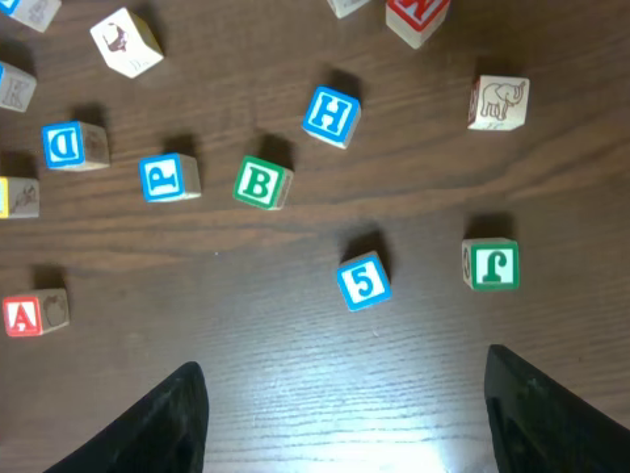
If a laser pointer held at the blue-edged block at (361, 276) put its dot on the green block at (490, 255), in which direction across the image was it shining, left or right?
A: left
B: right
Answer: B: right
If the gripper were lined up over the green block at (490, 255) but meant to reach the blue-edged block at (361, 276), which way should it shift in the image, right or left?
A: left
B: right
Answer: A: left
